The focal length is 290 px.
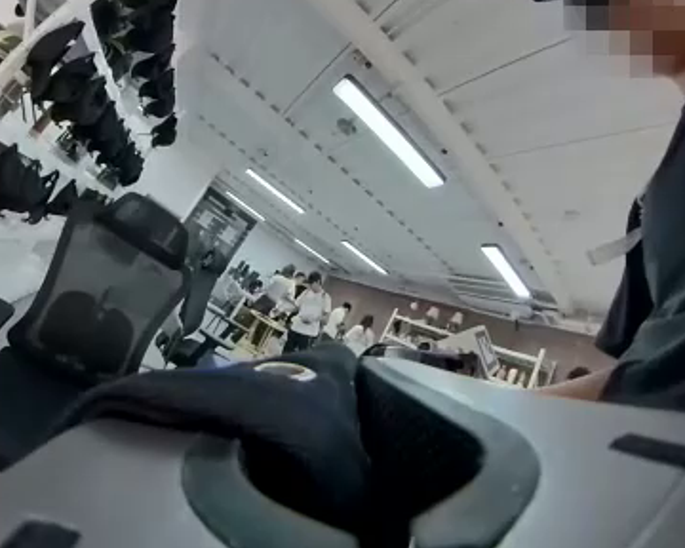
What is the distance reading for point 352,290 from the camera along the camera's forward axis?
596.1 centimetres

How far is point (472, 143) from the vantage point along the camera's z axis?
2.13m

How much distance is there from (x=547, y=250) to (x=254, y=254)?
464.5 centimetres

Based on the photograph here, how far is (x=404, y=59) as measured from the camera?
1.67 m

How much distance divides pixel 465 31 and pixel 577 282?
3.54m

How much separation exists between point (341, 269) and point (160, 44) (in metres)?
5.05

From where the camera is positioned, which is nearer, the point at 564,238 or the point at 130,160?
the point at 130,160

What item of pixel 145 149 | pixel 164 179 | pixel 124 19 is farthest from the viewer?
pixel 164 179

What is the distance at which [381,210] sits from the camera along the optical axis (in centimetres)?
426.5

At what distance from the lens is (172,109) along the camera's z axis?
5.230 feet

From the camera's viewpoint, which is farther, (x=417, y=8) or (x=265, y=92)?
(x=265, y=92)

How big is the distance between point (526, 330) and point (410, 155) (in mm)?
3543

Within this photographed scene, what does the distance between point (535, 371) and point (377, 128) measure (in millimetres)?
3666

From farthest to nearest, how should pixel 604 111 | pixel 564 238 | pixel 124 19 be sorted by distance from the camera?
pixel 564 238 → pixel 604 111 → pixel 124 19

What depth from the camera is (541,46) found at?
1122 mm

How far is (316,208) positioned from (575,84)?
13.989 ft

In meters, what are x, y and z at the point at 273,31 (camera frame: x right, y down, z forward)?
(-0.657, -2.158, 1.988)

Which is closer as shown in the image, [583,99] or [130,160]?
[583,99]

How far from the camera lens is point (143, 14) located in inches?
25.57

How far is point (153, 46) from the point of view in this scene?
86.2 centimetres

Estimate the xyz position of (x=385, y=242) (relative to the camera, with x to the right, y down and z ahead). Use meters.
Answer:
(0.771, -0.554, 5.116)

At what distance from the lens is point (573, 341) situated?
3.54 meters

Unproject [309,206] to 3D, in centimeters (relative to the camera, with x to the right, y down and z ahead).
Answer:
(-59.9, -119.0, 498.3)
